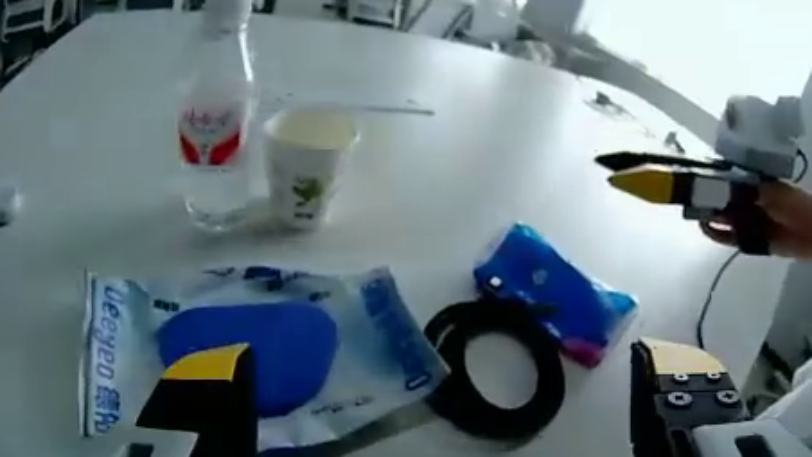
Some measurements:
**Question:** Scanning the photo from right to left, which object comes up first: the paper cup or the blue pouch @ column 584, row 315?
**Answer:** the blue pouch

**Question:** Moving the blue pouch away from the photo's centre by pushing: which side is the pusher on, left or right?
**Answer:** left

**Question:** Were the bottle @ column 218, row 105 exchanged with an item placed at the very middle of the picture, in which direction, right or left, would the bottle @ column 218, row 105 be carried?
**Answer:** right

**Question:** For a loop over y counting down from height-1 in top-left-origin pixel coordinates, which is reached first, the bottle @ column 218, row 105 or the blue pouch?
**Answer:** the blue pouch

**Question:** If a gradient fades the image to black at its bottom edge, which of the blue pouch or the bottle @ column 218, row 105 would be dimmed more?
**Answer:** the blue pouch

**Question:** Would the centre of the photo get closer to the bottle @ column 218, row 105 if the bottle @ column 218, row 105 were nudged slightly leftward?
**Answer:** no

